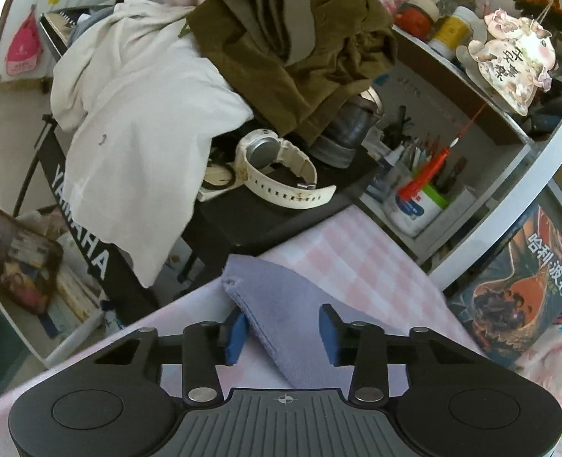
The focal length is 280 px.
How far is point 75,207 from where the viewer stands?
229 millimetres

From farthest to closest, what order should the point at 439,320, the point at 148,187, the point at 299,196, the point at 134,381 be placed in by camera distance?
the point at 439,320
the point at 299,196
the point at 148,187
the point at 134,381

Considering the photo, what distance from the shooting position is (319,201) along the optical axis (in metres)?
0.26

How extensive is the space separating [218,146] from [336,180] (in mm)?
143

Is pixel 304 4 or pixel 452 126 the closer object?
pixel 304 4

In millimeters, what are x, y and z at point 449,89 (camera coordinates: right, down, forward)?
(370, -315, 493)

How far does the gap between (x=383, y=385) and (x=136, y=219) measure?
0.22 m

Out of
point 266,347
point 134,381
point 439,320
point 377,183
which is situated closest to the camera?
point 134,381

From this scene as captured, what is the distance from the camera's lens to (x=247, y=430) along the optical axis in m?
0.05

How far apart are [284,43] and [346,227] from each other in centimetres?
23.6

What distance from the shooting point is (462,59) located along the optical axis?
0.33 metres

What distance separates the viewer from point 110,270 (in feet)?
1.82

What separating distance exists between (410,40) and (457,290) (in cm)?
45.7

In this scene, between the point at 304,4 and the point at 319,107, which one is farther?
the point at 319,107

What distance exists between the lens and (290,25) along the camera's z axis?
0.711 ft

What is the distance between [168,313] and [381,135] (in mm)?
570

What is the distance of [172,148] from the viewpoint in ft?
0.68

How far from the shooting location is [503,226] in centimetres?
34.5

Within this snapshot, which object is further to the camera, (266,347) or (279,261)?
(279,261)

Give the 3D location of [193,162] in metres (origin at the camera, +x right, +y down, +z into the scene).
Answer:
(-0.069, -0.052, 0.211)

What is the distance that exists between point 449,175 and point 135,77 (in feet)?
1.96

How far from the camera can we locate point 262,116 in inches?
10.70

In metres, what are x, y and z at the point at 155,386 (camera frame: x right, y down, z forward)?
(-0.031, 0.038, 0.057)
